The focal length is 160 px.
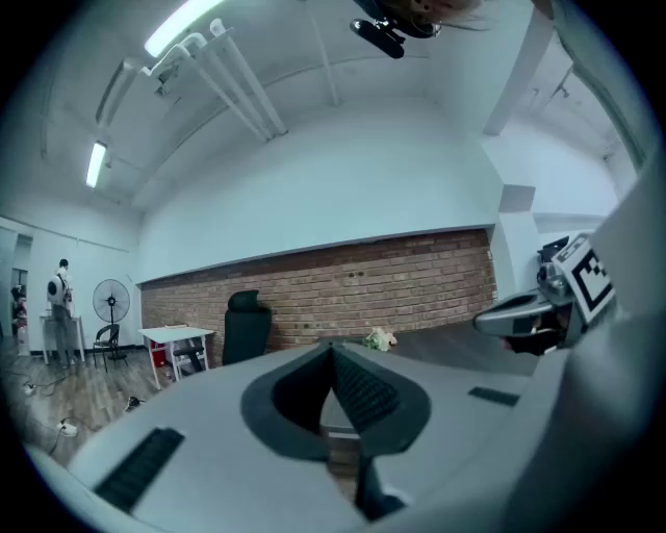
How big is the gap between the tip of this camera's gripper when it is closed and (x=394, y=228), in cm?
99.5

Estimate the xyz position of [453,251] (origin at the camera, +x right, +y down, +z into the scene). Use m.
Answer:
(0.881, -0.112, 0.989)

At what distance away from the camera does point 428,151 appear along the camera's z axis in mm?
974

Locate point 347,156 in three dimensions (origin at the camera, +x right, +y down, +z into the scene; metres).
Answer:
(0.112, -0.899, 1.126)

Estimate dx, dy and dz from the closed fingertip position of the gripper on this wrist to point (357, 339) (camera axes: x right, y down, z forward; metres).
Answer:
(0.150, 0.429, 0.859)

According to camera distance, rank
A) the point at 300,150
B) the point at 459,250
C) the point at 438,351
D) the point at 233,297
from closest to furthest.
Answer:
the point at 438,351, the point at 459,250, the point at 233,297, the point at 300,150

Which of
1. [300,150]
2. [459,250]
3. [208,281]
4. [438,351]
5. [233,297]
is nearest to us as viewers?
[438,351]

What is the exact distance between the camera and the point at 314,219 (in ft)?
3.64

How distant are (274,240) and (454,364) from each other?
1293mm

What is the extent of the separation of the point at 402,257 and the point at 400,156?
0.80 meters

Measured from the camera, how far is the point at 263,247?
118.0cm

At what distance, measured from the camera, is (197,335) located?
1.15 m

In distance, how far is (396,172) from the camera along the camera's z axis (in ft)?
3.32

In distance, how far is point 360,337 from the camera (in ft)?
3.28

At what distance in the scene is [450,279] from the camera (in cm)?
96.9

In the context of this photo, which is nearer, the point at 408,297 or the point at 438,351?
the point at 438,351

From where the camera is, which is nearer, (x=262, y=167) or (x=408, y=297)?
(x=408, y=297)

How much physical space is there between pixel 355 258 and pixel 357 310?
37.8 centimetres

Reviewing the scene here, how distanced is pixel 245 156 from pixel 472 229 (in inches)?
92.95

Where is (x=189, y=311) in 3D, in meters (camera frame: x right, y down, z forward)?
(-1.753, 0.554, 1.486)

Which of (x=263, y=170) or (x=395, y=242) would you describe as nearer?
(x=395, y=242)

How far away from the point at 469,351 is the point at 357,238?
87.0cm

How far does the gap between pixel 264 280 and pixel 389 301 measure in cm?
102.0

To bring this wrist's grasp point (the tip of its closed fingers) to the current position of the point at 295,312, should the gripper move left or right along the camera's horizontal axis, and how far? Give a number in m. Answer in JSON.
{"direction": "left", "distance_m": 0.308}

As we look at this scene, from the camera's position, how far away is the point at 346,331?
1078 millimetres

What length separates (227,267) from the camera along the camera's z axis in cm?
141.6

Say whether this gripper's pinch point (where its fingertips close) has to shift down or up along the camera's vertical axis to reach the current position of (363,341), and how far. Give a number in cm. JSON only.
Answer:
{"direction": "down", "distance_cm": 39.0}
